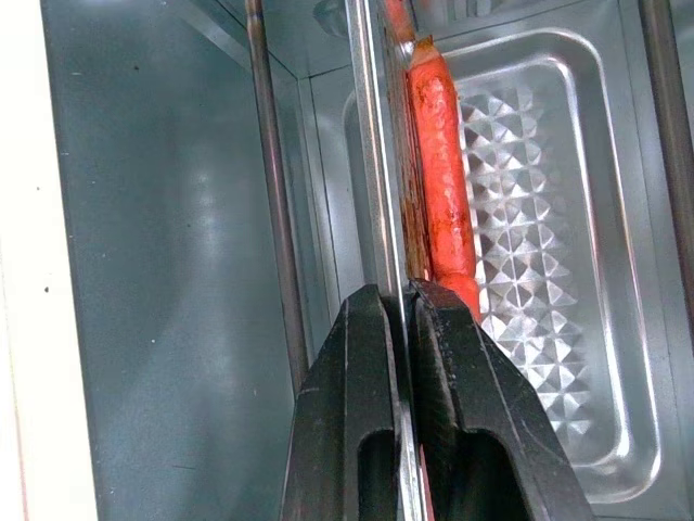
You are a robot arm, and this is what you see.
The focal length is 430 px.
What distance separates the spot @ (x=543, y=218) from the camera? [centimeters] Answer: 23.8cm
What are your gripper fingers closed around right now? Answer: A thin metal edge
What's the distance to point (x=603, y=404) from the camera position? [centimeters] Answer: 22.0cm
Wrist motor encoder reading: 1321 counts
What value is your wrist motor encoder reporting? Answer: The wrist motor encoder reads 1321 counts.
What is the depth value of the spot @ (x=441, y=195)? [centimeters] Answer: 16.4cm
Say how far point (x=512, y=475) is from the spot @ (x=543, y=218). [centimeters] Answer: 21.1cm
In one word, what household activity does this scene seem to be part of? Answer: Cooking
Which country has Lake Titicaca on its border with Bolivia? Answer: Peru shares Lake Titicaca with Bolivia.
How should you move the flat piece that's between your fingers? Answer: Slowly, keeping it level
